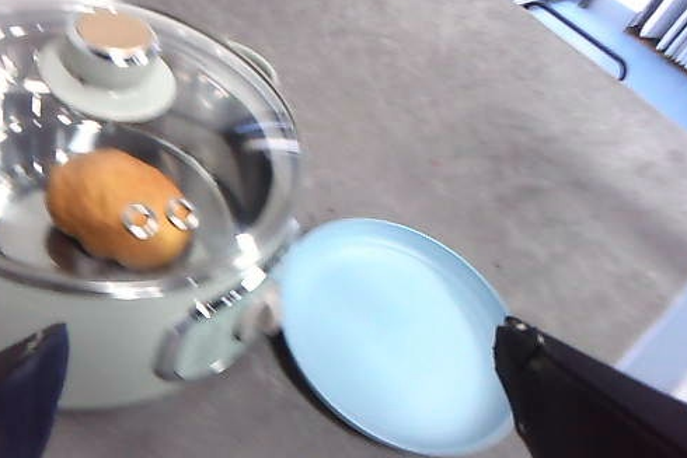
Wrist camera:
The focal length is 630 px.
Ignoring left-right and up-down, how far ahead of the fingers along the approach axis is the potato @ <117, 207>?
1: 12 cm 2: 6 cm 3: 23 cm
3
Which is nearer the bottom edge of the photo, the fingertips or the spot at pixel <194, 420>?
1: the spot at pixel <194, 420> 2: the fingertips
1
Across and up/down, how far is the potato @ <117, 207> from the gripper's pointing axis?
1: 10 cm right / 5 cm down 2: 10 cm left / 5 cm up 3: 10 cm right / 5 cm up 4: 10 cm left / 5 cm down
4
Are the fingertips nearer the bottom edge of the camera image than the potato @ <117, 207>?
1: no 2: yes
2
